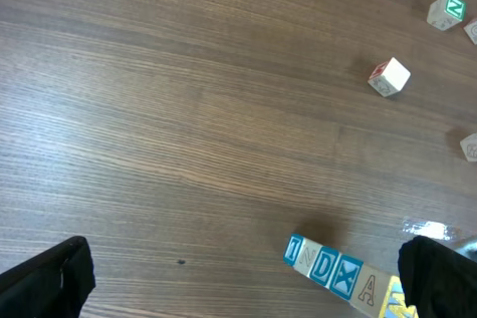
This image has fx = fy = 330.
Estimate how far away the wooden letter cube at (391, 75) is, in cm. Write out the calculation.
Actual size ≈ 4.0 cm
Edges: (377, 90), (402, 65)
Apparent size = sqrt((402 - 377)^2 + (90 - 65)^2) = 35 px
Distance from the camera = focal length * actual size / apparent size = 330 * 4.0 / 35 = 37.7 cm
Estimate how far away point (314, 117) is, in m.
0.37
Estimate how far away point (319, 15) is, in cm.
39.3
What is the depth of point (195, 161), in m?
0.33
